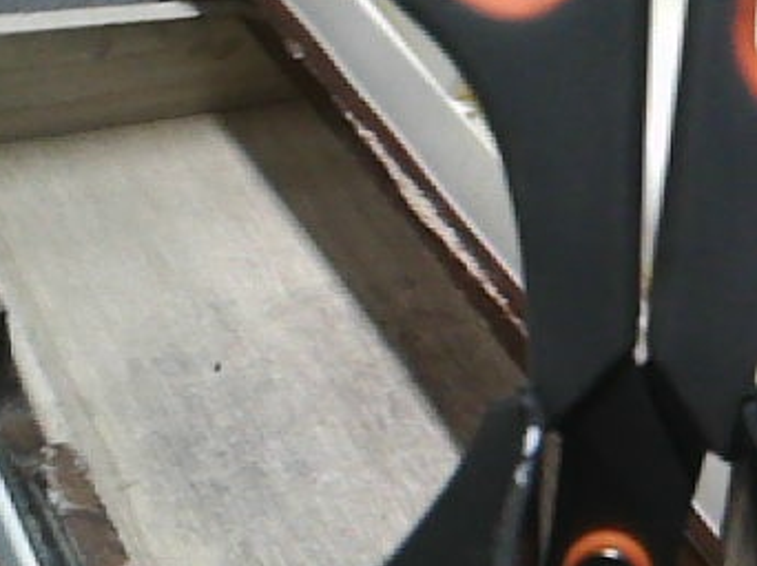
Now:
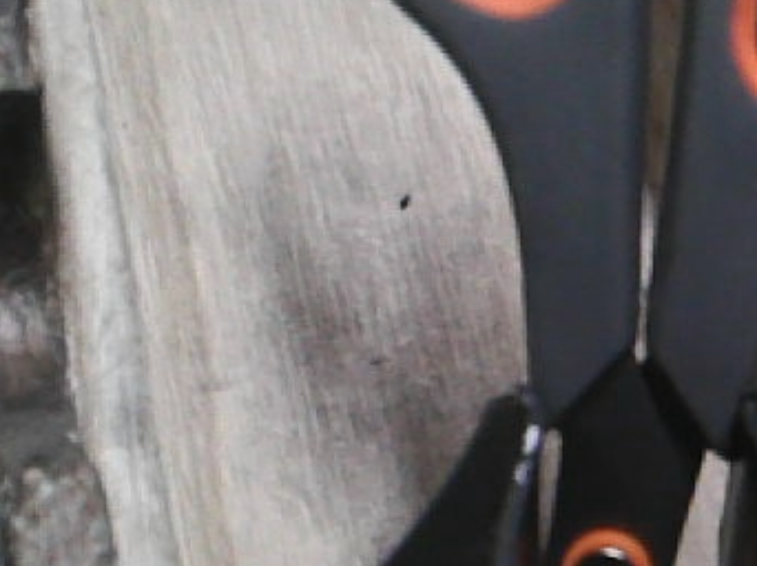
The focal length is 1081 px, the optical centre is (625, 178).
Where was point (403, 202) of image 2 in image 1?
[218, 367]
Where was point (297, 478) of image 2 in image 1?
[186, 521]
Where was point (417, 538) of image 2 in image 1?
on the gripper
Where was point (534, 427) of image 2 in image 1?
on the gripper
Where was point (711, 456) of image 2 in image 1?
on the gripper
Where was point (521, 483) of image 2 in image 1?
on the gripper
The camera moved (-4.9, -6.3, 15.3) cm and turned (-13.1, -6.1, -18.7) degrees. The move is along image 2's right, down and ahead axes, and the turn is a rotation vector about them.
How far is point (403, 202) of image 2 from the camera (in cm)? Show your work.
Match in image 1: (218, 367)
Lens distortion: small
With the camera's turn undone = (218, 367) rotated by (13.1, 6.1, 18.7) degrees = (346, 3)
Disparity in y = 3 - 202 = -199 px
Pixels from centre = 3 - 178 = -175 px
Depth = (focal length * move down - pixels from centre * move ahead) / disparity = (1081 * (-6.3) - (-175) * 15.3) / (-199) = (-6810.3 - (-2677.5)) / (-199) = -4132.8 / (-199) = 20.8 cm
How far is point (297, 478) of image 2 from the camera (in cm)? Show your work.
Match in image 1: (186, 521)
Lens distortion: small
With the camera's turn undone = (186, 521) rotated by (13.1, 6.1, 18.7) degrees = (283, 131)
Disparity in y = 131 - 478 = -347 px
Pixels from centre = 131 - 178 = -47 px
Depth = (focal length * move down - pixels from centre * move ahead) / disparity = (1081 * (-6.3) - (-47) * 15.3) / (-347) = (-6810.3 - (-719.1)) / (-347) = -6091.2 / (-347) = 17.6 cm
